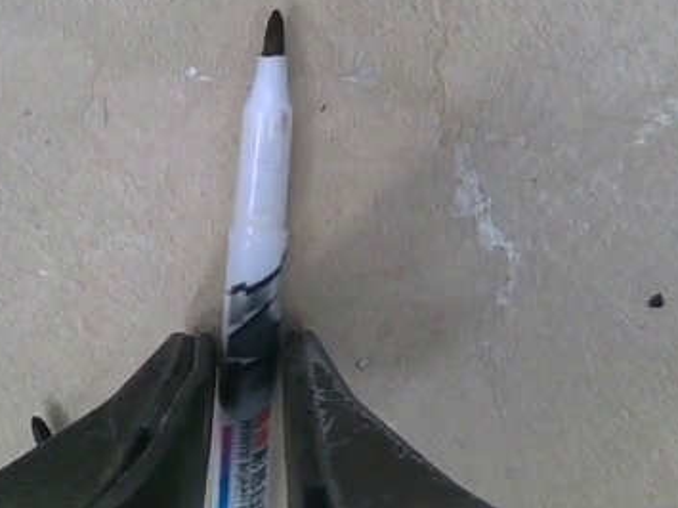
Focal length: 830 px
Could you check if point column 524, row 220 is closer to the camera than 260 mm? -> yes
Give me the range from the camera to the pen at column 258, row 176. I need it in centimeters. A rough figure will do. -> 14 cm
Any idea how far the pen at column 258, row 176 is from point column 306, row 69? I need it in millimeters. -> 19 mm
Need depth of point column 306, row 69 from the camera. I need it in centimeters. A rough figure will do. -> 13 cm
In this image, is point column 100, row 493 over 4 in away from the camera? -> no
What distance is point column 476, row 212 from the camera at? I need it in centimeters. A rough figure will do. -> 14 cm
